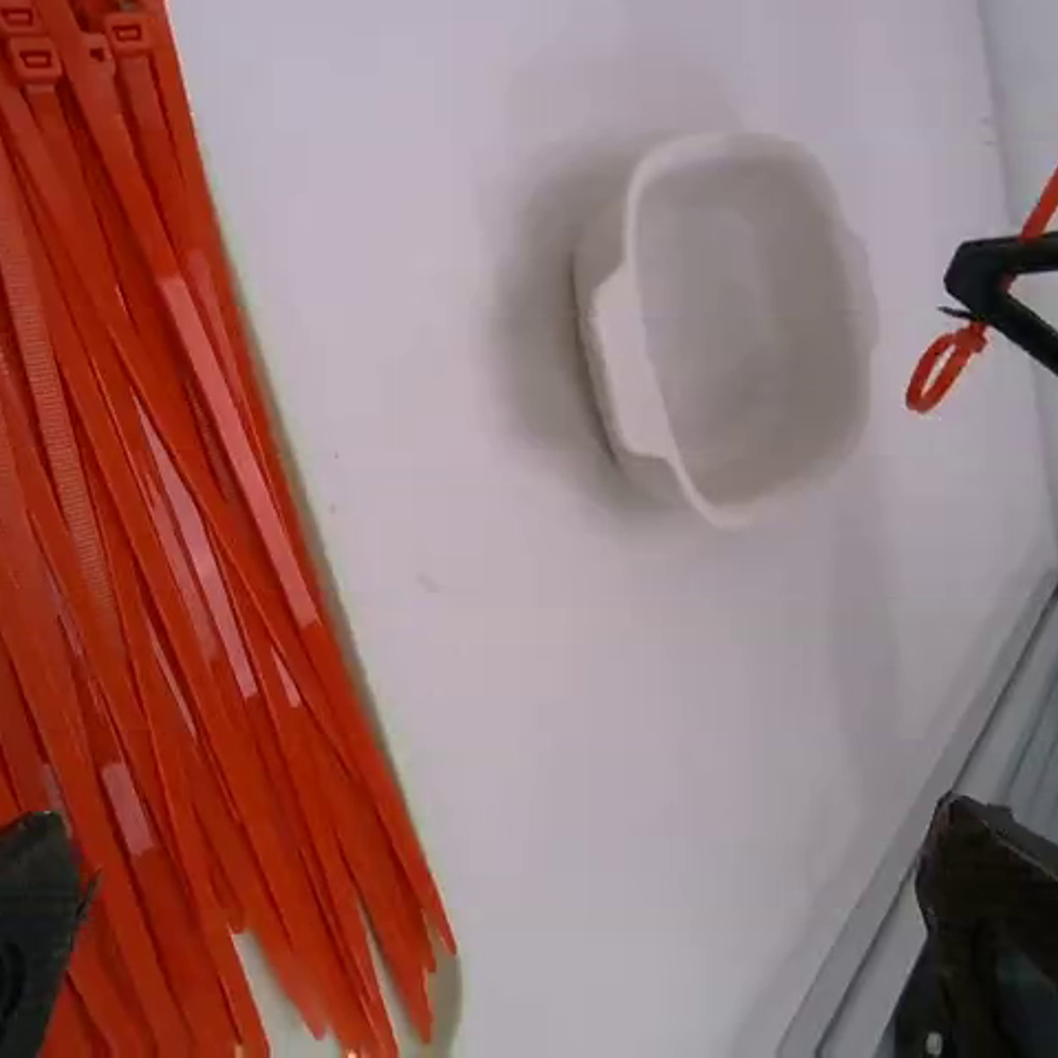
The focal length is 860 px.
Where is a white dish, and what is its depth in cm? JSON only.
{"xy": [728, 318], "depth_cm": 40.2}
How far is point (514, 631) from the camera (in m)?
0.29
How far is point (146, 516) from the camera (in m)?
0.19
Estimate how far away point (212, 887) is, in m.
0.20
